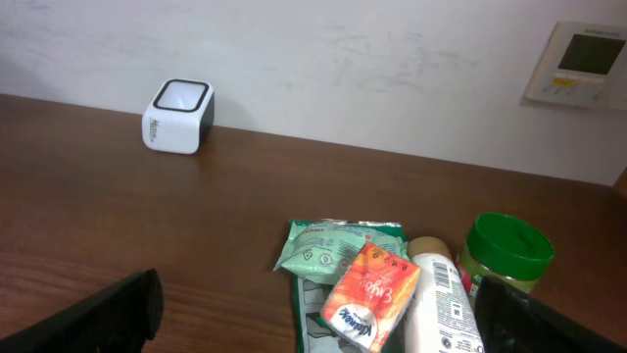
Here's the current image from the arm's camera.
1. please estimate depth for the surface at [505, 326]
Give it in millimeters.
About 80 mm.
2. please estimate depth for the surface at [453, 120]
Give it in millimeters.
About 583 mm.
3. please estimate depth for the surface at [158, 245]
Give it in millimeters.
About 335 mm.
4. please estimate depth for the surface at [427, 149]
Give it in millimeters.
About 617 mm.
5. please estimate depth for the surface at [208, 301]
Give it in millimeters.
About 284 mm.
6. please estimate depth for the surface at [258, 88]
Give it in millimeters.
About 591 mm.
